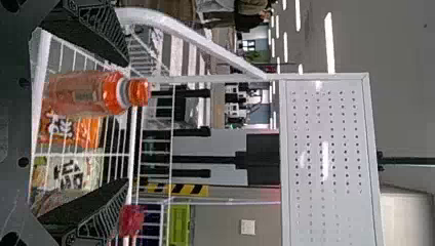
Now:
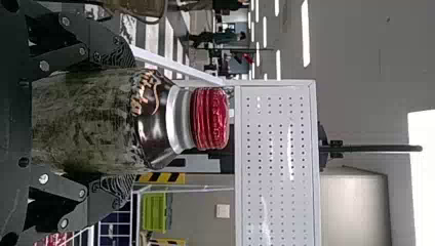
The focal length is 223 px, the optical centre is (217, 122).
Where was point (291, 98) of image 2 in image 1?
[343, 95]
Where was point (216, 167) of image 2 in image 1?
[244, 179]
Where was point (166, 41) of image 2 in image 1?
[190, 57]
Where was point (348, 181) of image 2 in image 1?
[386, 201]
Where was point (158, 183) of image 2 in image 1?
[181, 195]
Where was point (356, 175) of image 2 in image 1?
[395, 193]
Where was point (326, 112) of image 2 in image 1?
hidden
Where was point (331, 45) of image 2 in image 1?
[359, 57]
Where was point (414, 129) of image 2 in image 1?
out of view
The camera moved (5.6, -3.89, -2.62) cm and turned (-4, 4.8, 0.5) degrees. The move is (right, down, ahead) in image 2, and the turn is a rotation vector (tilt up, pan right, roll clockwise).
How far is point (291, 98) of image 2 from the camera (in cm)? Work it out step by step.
Match in image 1: (343, 95)
Lens distortion: small
Without the rotation = (343, 95) rotated by (4, -4.8, -0.5) degrees = (320, 80)
Shift in x = 320 - 291 = 29 px
Pixels from centre = 320 - 217 = 103 px
Depth = (focal length * move right - pixels from centre * move ahead) / shift = (223 * 5.6 - 103 * (-2.62)) / 29 = (1248.8 - (-269.86)) / 29 = 1518.66 / 29 = 52.4 cm
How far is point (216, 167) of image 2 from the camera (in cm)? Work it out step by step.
Match in image 1: (244, 179)
Lens distortion: small
Without the rotation = (244, 179) rotated by (4, -4.8, -0.5) degrees = (225, 162)
Shift in x = 225 - 216 = 9 px, too small to triangulate
Estimated depth ~ 214.1 cm
